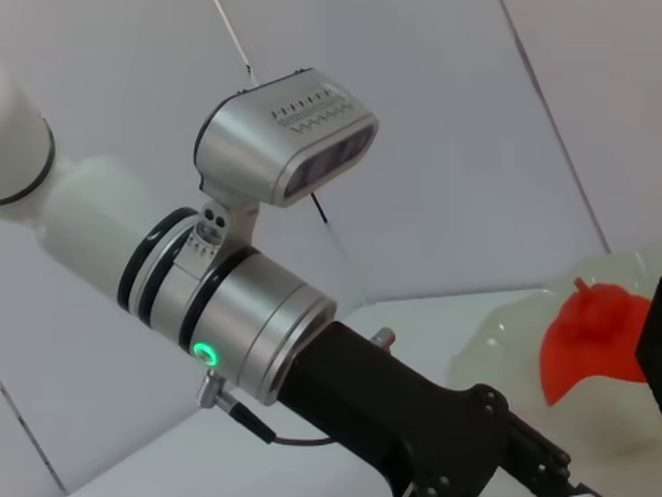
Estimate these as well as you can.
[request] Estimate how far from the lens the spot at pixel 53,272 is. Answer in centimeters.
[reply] 91.8
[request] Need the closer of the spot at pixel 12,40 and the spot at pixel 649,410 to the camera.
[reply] spot at pixel 649,410
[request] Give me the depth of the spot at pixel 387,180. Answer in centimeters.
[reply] 91.8
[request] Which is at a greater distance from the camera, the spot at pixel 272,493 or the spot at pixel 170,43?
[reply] spot at pixel 170,43
